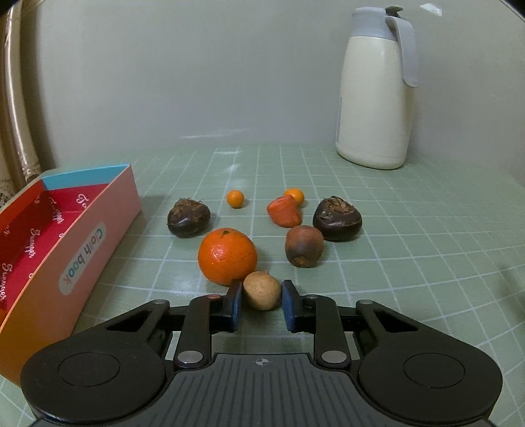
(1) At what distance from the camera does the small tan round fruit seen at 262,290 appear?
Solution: Looking through the camera, the small tan round fruit seen at 262,290 is about 13.8 cm away.
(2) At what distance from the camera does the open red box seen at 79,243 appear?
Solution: Looking through the camera, the open red box seen at 79,243 is about 14.8 cm away.
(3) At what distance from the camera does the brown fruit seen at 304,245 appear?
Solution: Looking through the camera, the brown fruit seen at 304,245 is about 17.5 cm away.
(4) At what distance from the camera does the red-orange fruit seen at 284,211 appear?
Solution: Looking through the camera, the red-orange fruit seen at 284,211 is about 22.8 cm away.
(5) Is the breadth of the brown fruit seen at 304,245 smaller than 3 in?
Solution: yes
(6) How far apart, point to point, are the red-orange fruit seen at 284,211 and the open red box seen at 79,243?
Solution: From the red-orange fruit seen at 284,211 to the open red box seen at 79,243 it is 18.0 cm.
